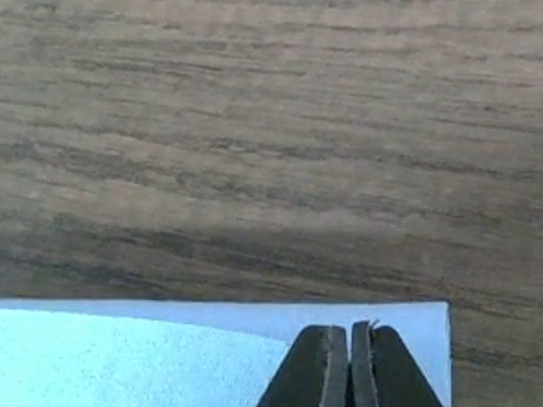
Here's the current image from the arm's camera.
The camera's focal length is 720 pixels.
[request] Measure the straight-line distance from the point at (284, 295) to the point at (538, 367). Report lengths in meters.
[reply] 0.05 m.
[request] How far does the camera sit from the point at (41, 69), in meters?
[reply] 0.17 m.
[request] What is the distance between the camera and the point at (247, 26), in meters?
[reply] 0.15 m.
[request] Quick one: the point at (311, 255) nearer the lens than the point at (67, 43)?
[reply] Yes.
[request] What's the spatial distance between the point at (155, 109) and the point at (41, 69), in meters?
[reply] 0.03 m.
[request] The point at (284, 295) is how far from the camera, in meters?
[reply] 0.14 m.
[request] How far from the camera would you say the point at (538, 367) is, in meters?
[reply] 0.13 m.
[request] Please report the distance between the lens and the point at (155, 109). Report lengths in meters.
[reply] 0.16 m.
